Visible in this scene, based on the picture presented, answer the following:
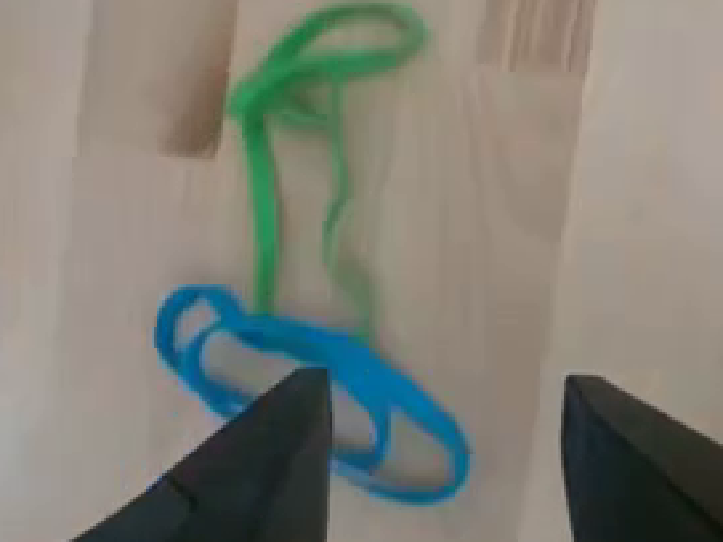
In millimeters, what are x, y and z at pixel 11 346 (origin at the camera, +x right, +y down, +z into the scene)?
(-104, 23, 258)

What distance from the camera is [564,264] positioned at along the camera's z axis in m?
0.20

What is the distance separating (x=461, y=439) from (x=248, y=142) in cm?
9.4

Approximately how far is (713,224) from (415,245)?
7.0cm

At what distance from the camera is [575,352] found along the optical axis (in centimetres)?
20.4

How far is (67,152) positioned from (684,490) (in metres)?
0.22

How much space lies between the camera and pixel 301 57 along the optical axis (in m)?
0.23

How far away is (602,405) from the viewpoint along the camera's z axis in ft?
0.31

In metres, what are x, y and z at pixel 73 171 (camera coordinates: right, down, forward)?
(-0.084, -0.029, 0.250)

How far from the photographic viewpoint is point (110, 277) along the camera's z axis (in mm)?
247

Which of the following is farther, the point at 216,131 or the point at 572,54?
the point at 216,131

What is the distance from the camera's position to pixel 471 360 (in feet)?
0.70

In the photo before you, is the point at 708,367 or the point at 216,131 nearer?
the point at 708,367

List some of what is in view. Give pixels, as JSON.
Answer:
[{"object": "blue band", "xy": [349, 360]}, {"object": "green band", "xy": [261, 200]}]

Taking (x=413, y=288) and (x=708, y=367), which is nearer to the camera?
(x=708, y=367)

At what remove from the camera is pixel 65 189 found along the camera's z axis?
251mm

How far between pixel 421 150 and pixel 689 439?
0.14 meters

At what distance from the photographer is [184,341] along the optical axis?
238 mm
